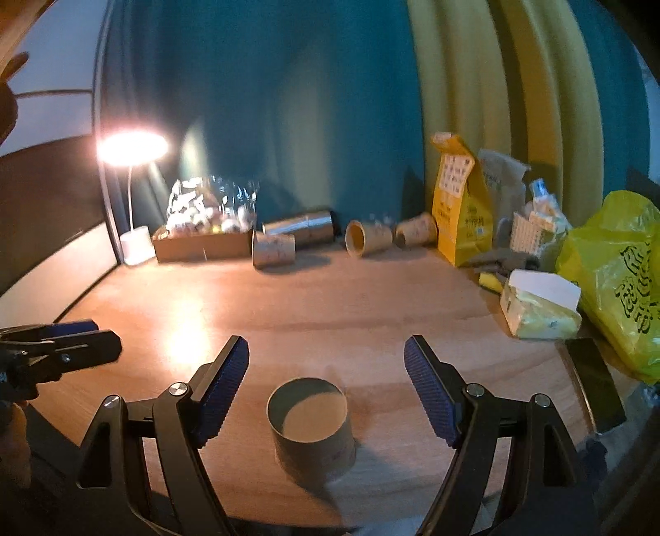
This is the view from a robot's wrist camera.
[request] Can you tell how far the surface at (124, 212) is from the camera? (Unit: centimetres) Digits only.
[reply] 54.1
[request] I need to know: is the surface at (382, 393) nearer the camera than the surface at (364, 237) is?
[reply] Yep
[request] how far is the surface at (280, 375) from the surface at (382, 393) in real life
(Unit: centimetres) Digits only.
[reply] 11.2
[request] Tell which is farther away: the surface at (297, 111) or the surface at (145, 360).
[reply] surface at (297, 111)
[request] What depth does the camera see the surface at (280, 375) at? (Unit: centimetres) Digits only.
[reply] 26.3
[request] Compute the norm of the vector from the surface at (475, 379) to the surface at (364, 237). (Unit: centimetres) Digits only.
[reply] 33.2
[request] distance from camera to the surface at (475, 379)? (Unit: centimetres) Digits only.
[reply] 23.4
[request] Distance of the surface at (145, 360) relative to the surface at (124, 212)? (Unit: centimetres) Digits only.
[reply] 51.8
